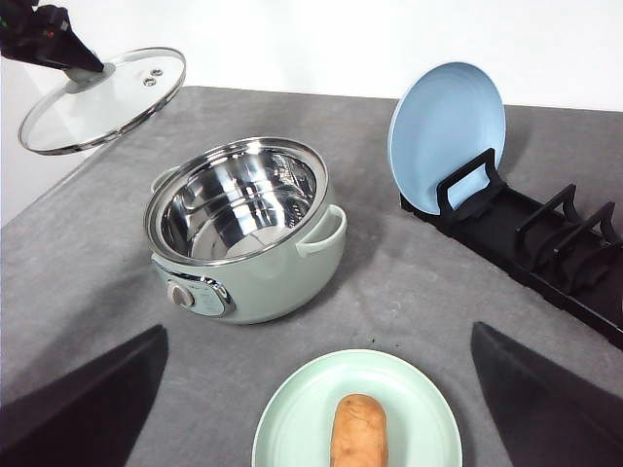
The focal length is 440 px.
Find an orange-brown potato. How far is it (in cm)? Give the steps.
Pixel: (360, 432)
Edge pixels: (333, 430), (385, 430)
Apparent span = 385 - 333 = 52 px
Actual span ≈ 4.8 cm
Distance from the camera = focal length × actual span / apparent span = 440 × 4.8 / 52 = 40.6 cm
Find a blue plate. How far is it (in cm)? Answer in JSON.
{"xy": [449, 119], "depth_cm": 60.4}
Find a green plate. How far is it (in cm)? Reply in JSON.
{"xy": [293, 435], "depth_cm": 45.7}
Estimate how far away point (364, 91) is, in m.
0.919
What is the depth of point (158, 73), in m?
0.488
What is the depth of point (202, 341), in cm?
57.1
